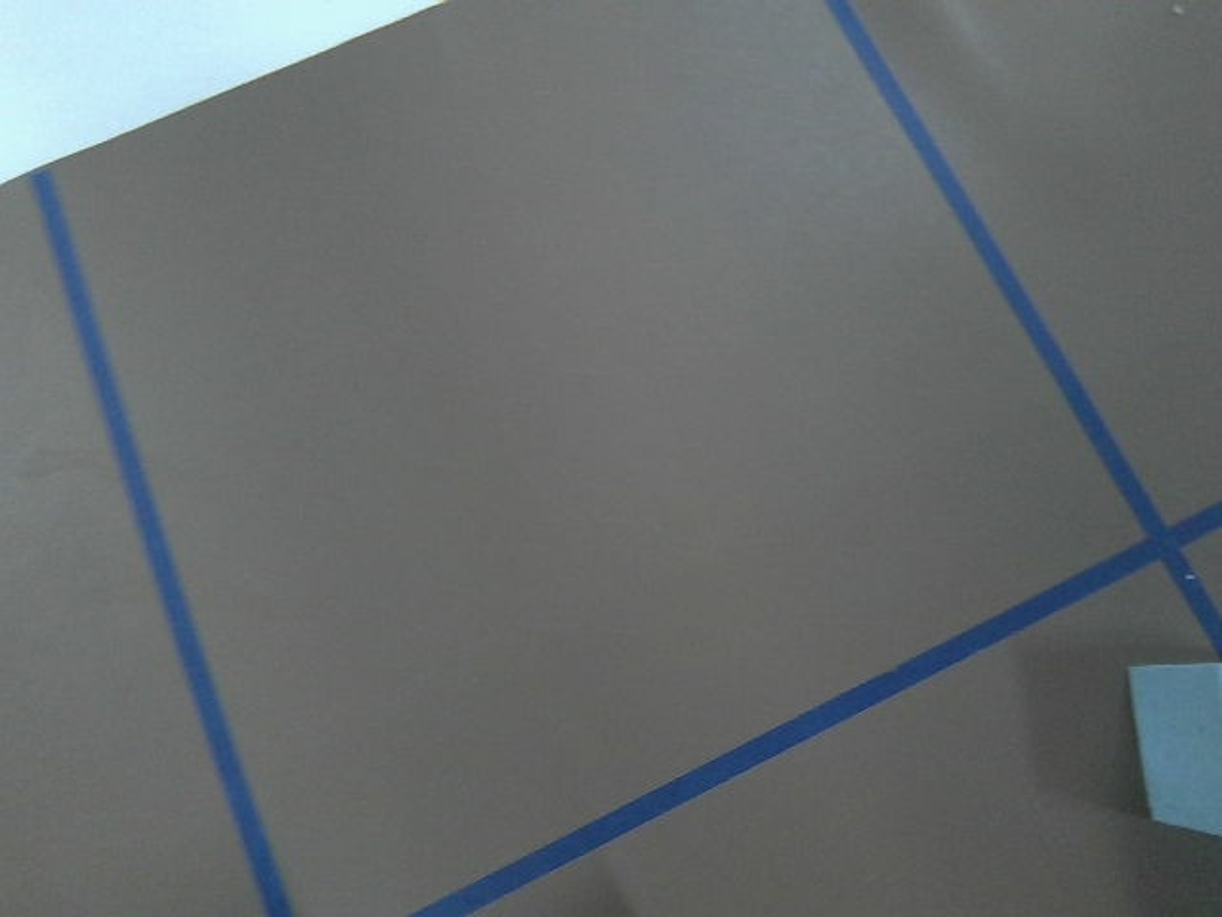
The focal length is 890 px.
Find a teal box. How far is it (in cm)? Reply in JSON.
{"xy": [1177, 698], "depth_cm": 34.3}
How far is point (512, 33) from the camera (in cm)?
42.9
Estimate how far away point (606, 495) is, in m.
0.382
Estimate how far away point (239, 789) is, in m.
0.356
